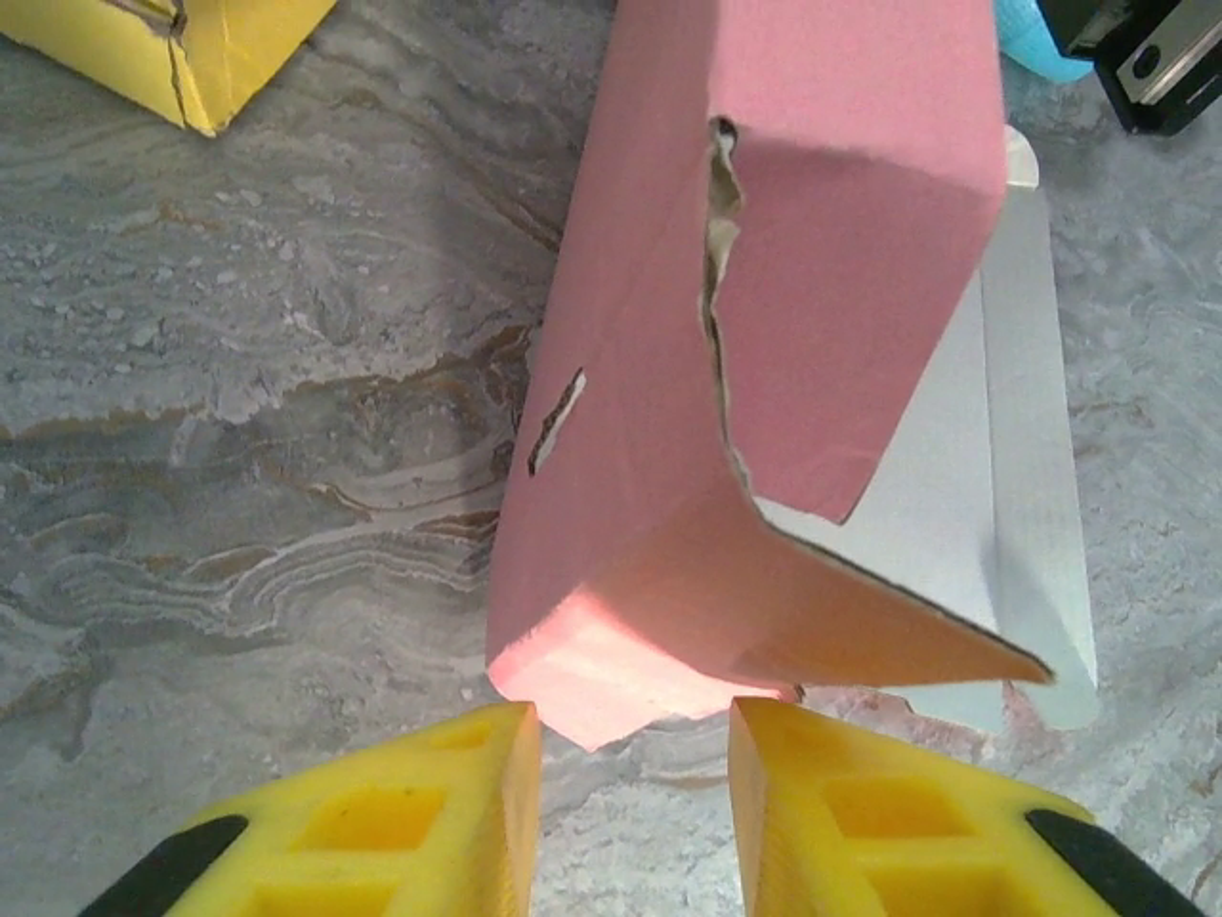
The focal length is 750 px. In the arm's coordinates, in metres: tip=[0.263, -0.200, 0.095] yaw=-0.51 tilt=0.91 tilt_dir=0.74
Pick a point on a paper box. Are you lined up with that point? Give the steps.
Paper box: pixel (188, 58)
Where the gripper would land if lowered vertically: (490, 758)
Error right in the image ~ -0.084 m
Error up in the image ~ 0.141 m
Image right, in the arm's axes = (cos(yaw), sin(yaw)) = (cos(-0.51), sin(-0.51)) = (0.873, -0.488)
Image up, in the arm's axes = (-sin(yaw), cos(yaw)) = (0.488, 0.873)
Move = error right * image right + error up * image up = -0.084 * (0.873, -0.488) + 0.141 * (0.488, 0.873) = (-0.005, 0.164) m
Goal = tip + move = (0.263, -0.200) + (-0.005, 0.164) = (0.258, -0.036) m
Length of the move = sqrt((-0.005)**2 + 0.164**2) = 0.164 m
Lined up (within 0.02 m)? 0.164 >= 0.02, so no
